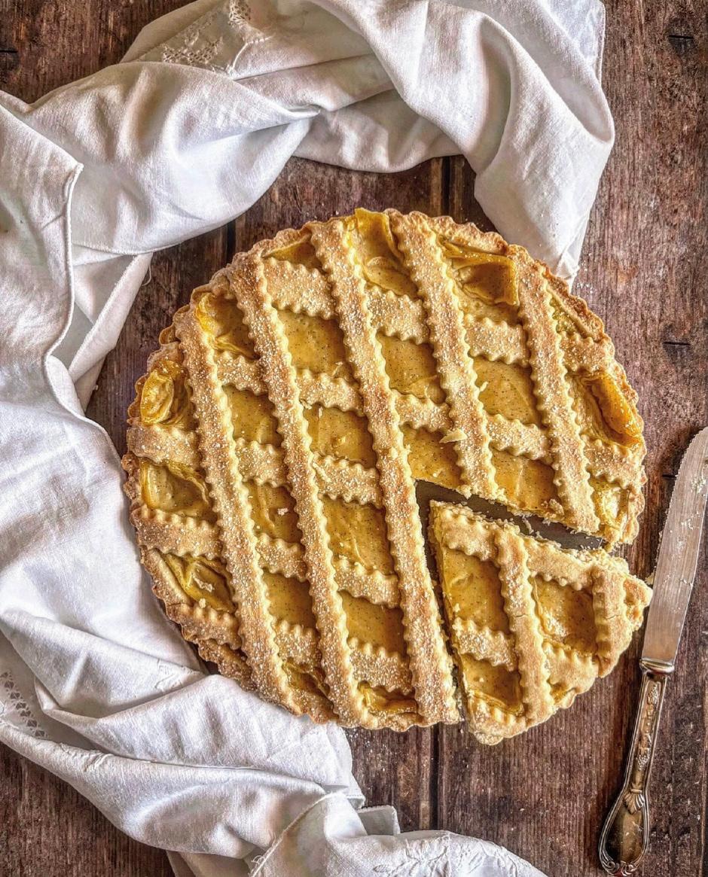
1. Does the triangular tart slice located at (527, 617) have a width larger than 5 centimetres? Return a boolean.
True
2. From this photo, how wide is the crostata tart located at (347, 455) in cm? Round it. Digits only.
25
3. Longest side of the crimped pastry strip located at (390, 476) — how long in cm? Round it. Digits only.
25
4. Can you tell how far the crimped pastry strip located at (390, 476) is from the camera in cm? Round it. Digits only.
56
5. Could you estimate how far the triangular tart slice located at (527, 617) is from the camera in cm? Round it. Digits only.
56
